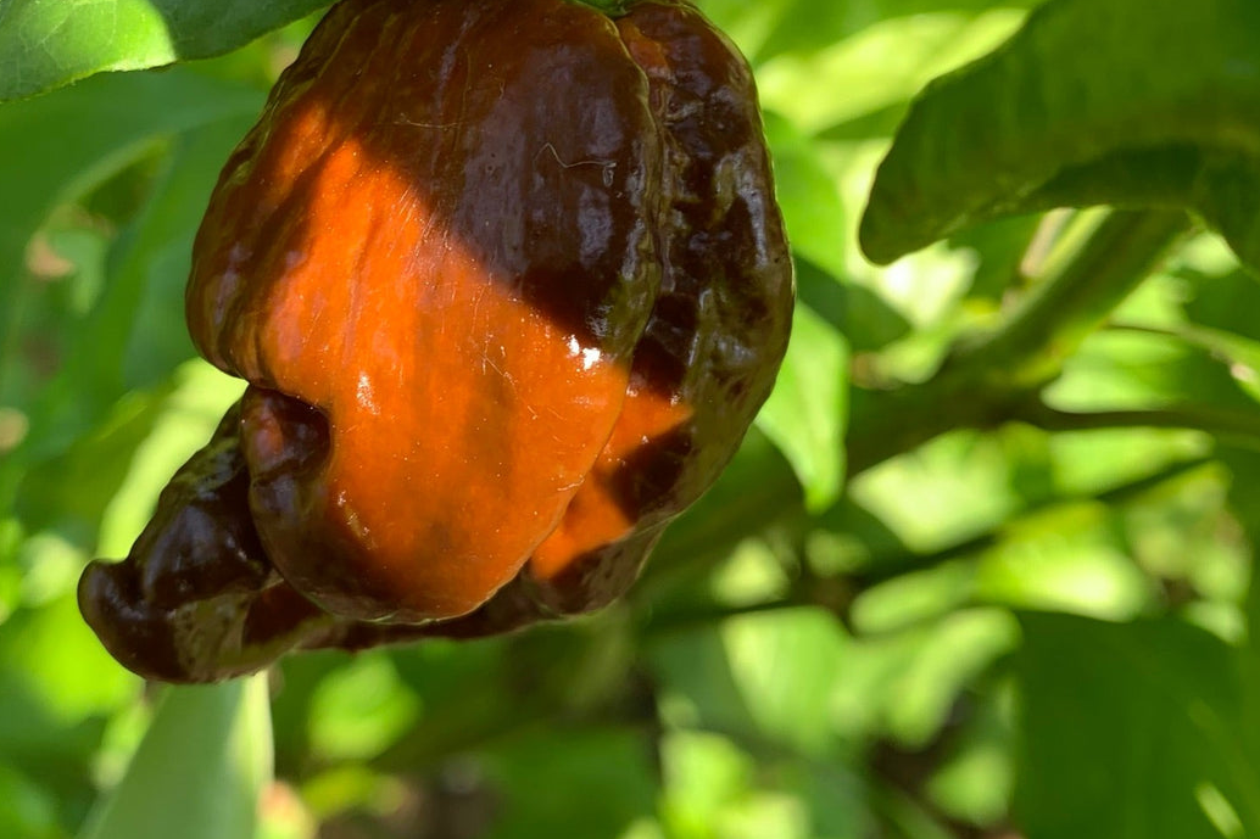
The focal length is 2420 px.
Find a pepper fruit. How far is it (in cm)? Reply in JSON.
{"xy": [463, 325], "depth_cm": 14.6}
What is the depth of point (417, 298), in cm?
14.8
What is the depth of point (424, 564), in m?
0.148
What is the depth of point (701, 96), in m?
0.156
